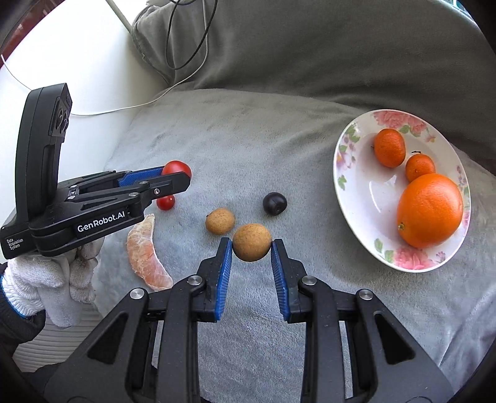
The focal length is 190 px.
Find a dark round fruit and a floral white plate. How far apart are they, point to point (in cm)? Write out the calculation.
Dark round fruit: at (274, 202), depth ≈ 18.1 cm
Floral white plate: at (369, 189), depth ≈ 16.6 cm
Gap in the image plane ≈ 9.8 cm
Depth gap = 18.1 − 16.6 = 1.5 cm
Distance = √(gap in the image plane² + depth gap²) = √(9.8² + 1.5²) = 9.9 cm
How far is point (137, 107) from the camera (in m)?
0.361
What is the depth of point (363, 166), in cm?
17.2
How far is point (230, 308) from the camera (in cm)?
16.3
